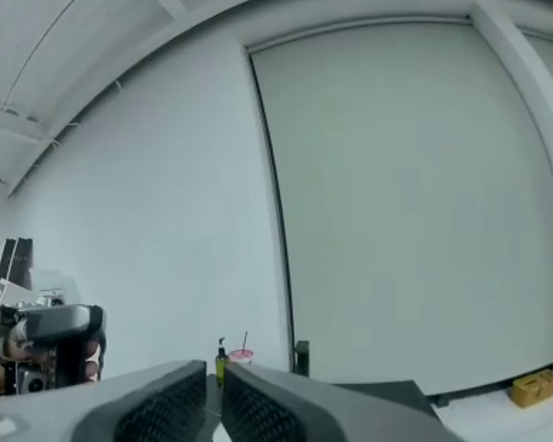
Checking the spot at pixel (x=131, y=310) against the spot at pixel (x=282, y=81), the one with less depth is the spot at pixel (x=131, y=310).
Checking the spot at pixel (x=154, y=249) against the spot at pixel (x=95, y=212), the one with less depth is the spot at pixel (x=154, y=249).
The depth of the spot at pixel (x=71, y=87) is 112.6cm.
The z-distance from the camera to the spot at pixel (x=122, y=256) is 98.4cm.
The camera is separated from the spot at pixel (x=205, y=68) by 105.3cm.
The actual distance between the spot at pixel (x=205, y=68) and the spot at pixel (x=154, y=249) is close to 102.8cm.
